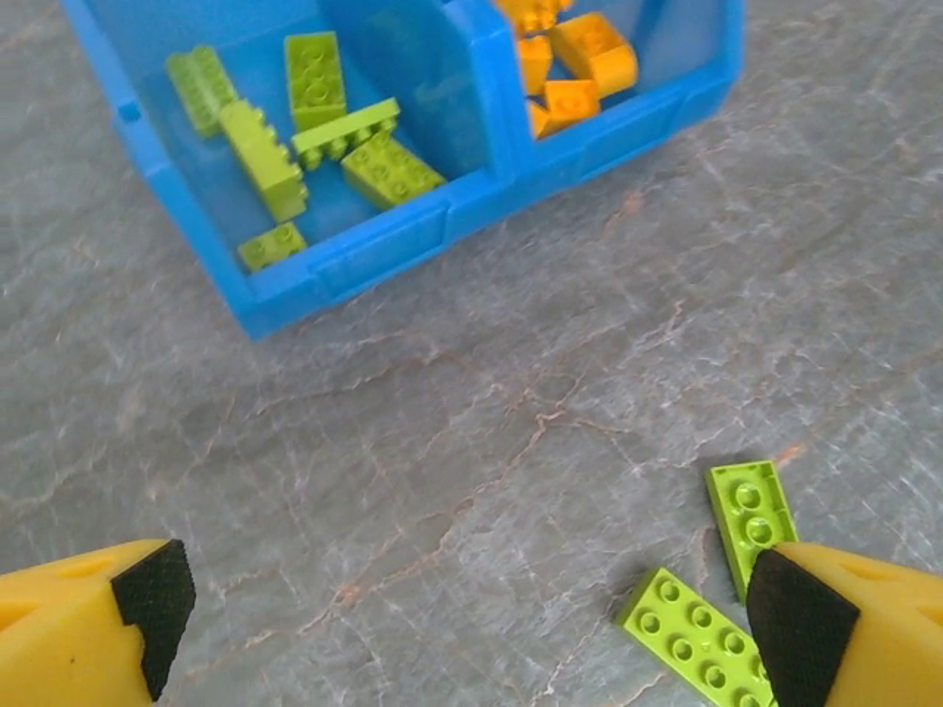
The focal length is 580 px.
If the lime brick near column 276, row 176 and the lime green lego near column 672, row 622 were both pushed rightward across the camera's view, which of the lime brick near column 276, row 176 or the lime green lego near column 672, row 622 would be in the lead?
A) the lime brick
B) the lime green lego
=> B
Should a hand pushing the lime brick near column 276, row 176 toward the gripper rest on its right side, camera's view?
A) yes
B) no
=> B
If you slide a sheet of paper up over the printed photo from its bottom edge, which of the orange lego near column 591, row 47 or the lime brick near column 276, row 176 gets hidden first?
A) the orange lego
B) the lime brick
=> B
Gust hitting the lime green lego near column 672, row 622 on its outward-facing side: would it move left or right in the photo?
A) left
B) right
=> A
